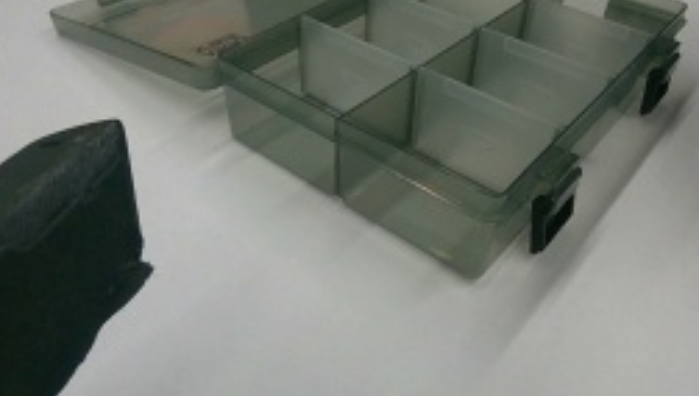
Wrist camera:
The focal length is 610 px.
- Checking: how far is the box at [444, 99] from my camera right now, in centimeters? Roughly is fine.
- 24 cm.
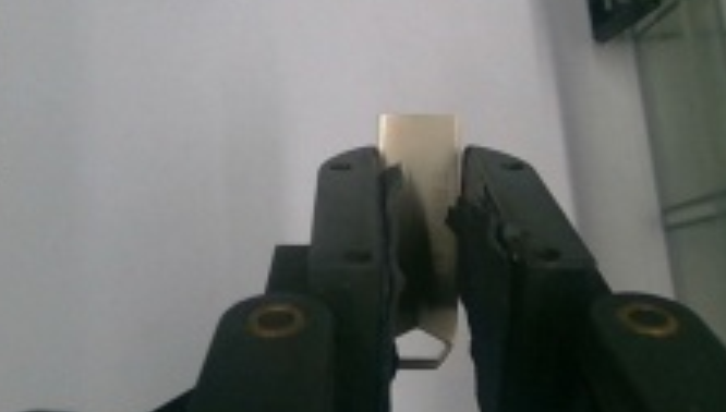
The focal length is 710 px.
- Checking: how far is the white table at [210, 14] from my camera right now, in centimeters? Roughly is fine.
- 18 cm.
